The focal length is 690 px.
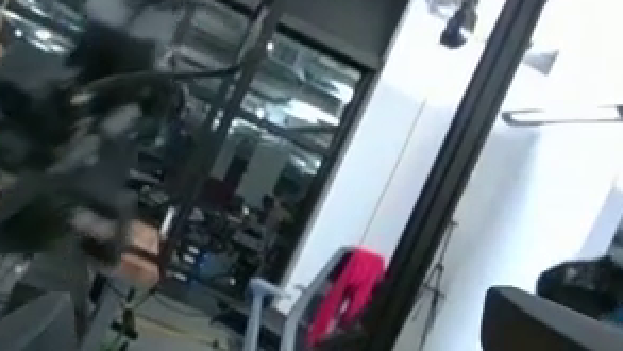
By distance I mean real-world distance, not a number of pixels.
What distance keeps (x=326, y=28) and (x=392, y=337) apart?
4.317 meters

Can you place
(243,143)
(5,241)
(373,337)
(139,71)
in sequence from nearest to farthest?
(5,241)
(139,71)
(373,337)
(243,143)

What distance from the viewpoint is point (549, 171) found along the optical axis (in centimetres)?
464.0

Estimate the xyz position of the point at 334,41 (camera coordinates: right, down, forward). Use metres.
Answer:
(0.145, -0.944, 4.988)

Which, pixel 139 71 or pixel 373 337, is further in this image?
pixel 373 337

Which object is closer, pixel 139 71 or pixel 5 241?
pixel 5 241

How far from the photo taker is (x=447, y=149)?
0.853 metres

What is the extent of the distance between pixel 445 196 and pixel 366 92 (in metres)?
4.237

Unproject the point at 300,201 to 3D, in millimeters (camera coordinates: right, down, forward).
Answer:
(-92, 182, 4896)

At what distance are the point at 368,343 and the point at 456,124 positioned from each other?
0.280 meters

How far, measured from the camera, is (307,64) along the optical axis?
492.7 cm

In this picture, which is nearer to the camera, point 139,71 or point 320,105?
point 139,71

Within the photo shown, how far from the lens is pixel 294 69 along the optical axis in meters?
4.902

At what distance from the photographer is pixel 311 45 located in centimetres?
493.7

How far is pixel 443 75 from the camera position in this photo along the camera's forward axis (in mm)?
5141

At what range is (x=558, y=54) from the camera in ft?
14.217

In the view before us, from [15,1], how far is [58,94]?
423.0 centimetres

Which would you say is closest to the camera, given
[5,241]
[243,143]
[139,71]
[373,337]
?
[5,241]

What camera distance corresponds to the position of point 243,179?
479.7 cm

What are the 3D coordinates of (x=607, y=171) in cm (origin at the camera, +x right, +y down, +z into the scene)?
(175.6, -2.0, 443.9)

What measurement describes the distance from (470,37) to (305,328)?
9.056 ft

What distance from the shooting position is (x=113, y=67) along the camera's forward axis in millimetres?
450
